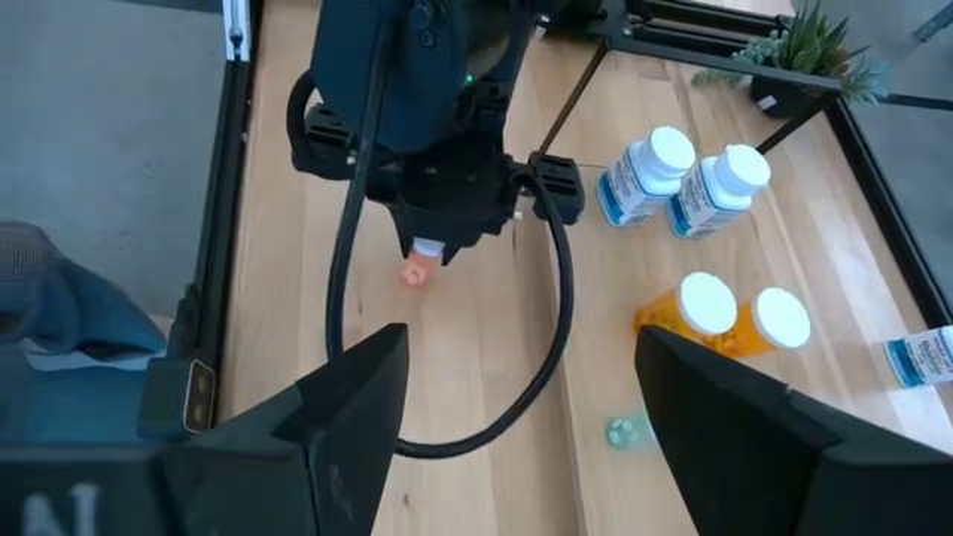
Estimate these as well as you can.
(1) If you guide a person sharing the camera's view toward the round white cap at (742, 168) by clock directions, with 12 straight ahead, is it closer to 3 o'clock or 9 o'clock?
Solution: 3 o'clock.
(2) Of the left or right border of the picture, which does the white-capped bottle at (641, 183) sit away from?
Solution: Left.
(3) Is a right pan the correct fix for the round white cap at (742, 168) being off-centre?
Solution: Yes.
